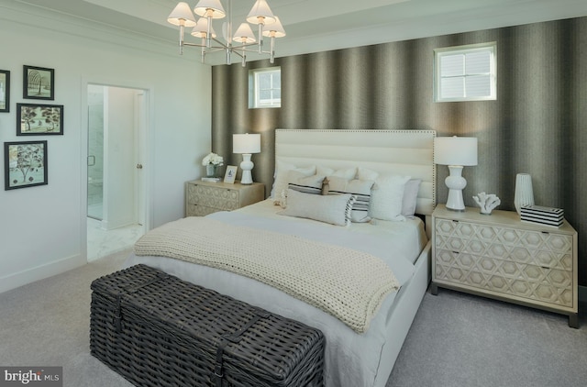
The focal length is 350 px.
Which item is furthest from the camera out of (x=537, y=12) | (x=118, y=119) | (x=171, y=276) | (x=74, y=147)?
(x=118, y=119)

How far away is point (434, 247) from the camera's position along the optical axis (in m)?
3.10

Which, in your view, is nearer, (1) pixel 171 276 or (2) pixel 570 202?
(1) pixel 171 276

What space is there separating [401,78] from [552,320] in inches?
99.1

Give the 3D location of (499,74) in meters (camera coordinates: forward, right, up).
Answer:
(3.19, 1.87, 1.08)

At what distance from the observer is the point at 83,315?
2.73 meters

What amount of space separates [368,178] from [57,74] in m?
3.19

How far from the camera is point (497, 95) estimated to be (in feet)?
10.5

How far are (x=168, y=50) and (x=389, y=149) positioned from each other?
2.99 metres

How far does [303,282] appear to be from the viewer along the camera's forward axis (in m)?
1.83

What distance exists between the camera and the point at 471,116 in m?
3.32

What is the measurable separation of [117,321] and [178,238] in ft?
2.07

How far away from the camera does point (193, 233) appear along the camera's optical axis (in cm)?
250

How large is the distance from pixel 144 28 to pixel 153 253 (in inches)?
106

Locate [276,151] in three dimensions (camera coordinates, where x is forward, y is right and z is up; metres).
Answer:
(4.52, -0.22, 0.54)

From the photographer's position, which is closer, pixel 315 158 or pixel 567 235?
pixel 567 235

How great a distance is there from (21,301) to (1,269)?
43 cm

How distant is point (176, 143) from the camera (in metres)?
4.72

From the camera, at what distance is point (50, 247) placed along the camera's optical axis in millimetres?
3498

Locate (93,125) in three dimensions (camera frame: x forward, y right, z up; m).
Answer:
(5.43, -3.10, 1.06)

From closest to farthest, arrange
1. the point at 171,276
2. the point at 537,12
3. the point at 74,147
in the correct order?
the point at 171,276
the point at 537,12
the point at 74,147

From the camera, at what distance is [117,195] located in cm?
532

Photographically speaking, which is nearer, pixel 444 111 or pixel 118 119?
pixel 444 111
